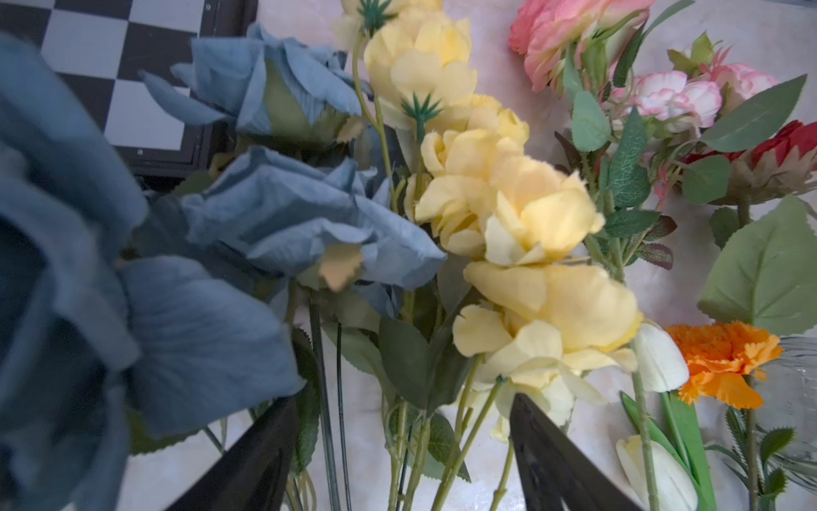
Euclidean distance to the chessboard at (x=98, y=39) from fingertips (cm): 23.8
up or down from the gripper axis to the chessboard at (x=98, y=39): up
